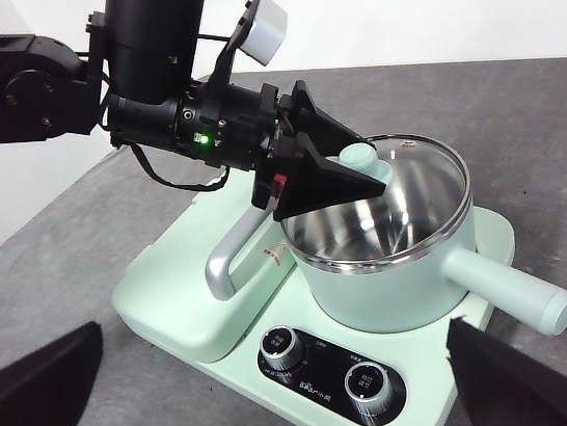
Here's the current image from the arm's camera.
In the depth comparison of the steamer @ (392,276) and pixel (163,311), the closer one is the steamer @ (392,276).
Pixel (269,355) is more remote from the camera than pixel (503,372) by 0.295 m.
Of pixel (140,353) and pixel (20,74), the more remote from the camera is pixel (140,353).
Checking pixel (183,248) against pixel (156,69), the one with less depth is pixel (156,69).
